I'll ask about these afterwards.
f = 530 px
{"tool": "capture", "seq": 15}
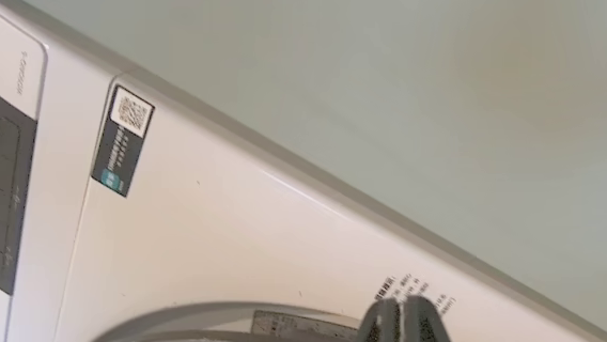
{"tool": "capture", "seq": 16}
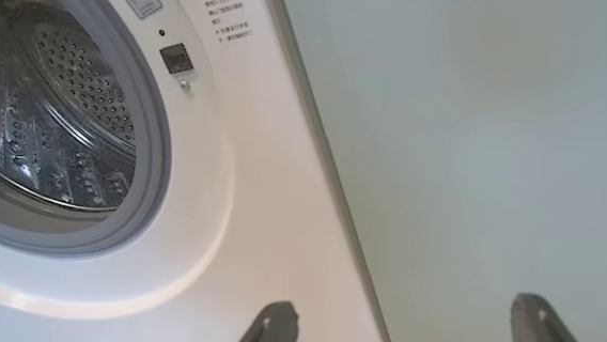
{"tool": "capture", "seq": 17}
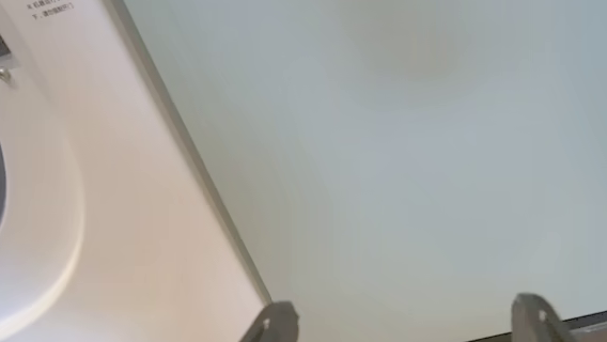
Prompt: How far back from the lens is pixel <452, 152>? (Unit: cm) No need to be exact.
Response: Roughly 42 centimeters

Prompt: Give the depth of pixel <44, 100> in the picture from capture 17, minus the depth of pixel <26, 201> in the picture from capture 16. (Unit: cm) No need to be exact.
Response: -20 centimeters

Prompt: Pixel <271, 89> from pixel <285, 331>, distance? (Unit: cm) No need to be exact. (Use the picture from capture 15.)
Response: Roughly 17 centimeters

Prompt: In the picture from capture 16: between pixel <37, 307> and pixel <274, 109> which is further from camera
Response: Pixel <37, 307>

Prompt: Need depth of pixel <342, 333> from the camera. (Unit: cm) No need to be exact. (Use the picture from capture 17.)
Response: Roughly 53 centimeters

